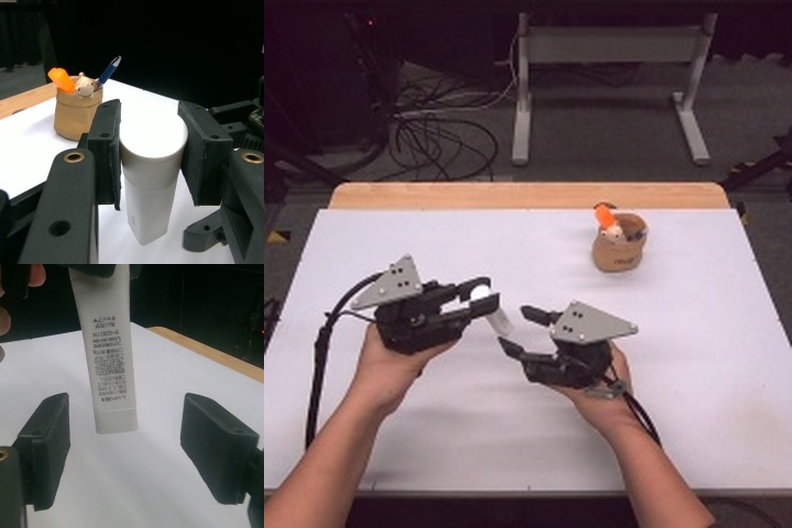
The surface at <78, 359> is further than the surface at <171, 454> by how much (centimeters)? 14.7
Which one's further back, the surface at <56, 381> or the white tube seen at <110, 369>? surface at <56, 381>
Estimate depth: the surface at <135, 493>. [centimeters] 19.9
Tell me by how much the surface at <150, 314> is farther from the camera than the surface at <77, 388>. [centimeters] 101.9
